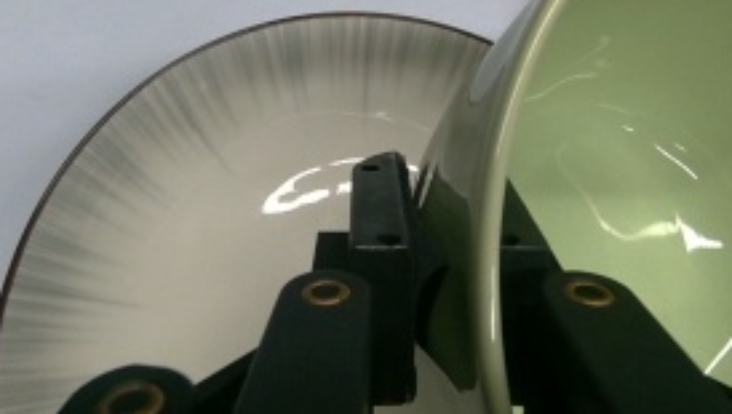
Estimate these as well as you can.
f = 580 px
How far off is point (690, 25) from whoever took this picture? [centimeters] Number only.
14.3
the depth at point (239, 343)? [centimeters] Number only.
16.6
Now find how far point (62, 182) is from point (249, 57). [centimeters] Number only.
5.9
Determine the distance from point (690, 25) to point (239, 343). [centimeters] Number only.
14.7
Is point (62, 182) out past 10 centimetres from the camera?
Yes.
For this image, determine the depth of point (161, 252). [centimeters] Number only.
16.2
Okay, point (479, 150) versus point (38, 311): which one's closer to the camera?
point (479, 150)
